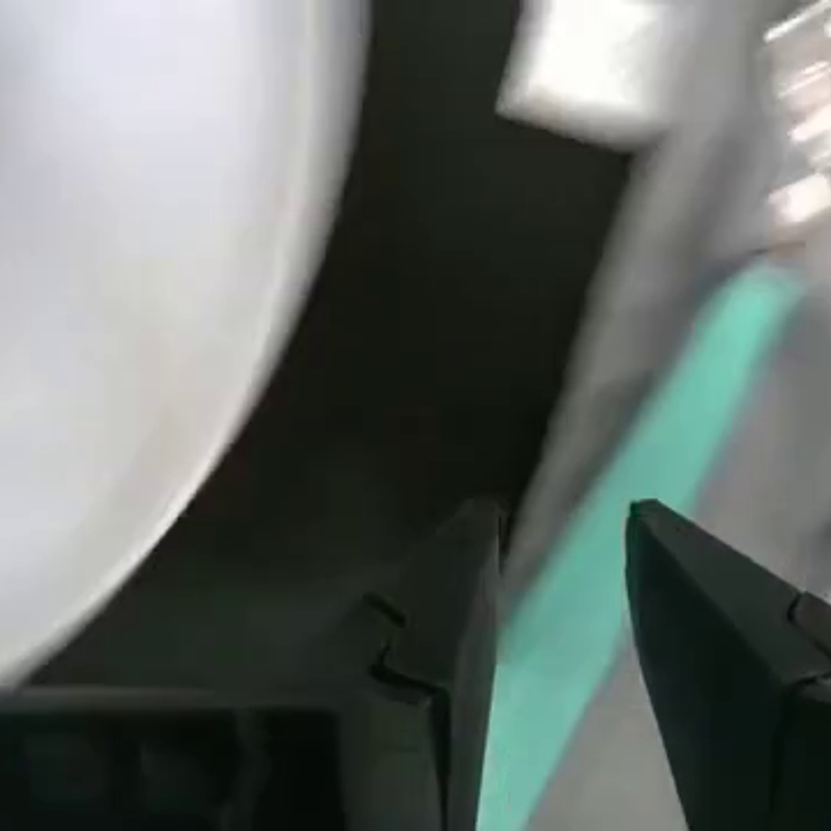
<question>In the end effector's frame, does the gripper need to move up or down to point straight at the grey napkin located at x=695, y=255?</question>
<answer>up</answer>
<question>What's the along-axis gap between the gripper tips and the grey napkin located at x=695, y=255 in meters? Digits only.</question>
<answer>0.048</answer>
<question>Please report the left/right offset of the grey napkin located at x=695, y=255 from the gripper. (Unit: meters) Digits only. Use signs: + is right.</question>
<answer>+0.025</answer>
